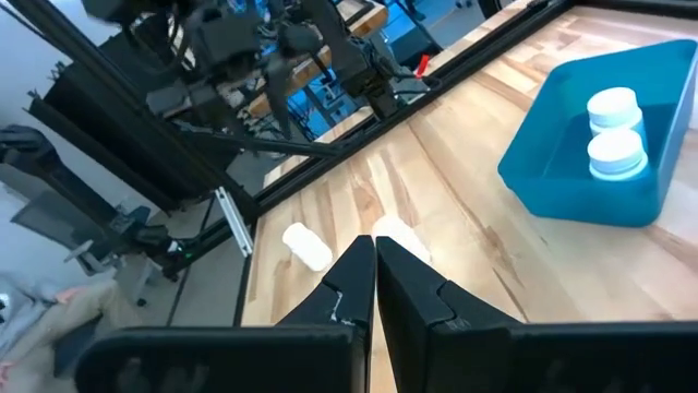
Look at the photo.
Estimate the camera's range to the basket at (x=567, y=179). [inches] Estimated at 11.8 in.
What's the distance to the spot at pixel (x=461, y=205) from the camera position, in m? It's about 0.446 m away.
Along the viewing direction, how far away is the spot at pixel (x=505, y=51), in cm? About 64.9 cm.
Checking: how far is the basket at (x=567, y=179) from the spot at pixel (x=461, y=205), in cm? Around 15.4 cm, point to point.
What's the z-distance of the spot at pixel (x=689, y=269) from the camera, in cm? It's 26.4 cm away.
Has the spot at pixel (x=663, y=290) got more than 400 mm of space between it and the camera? no
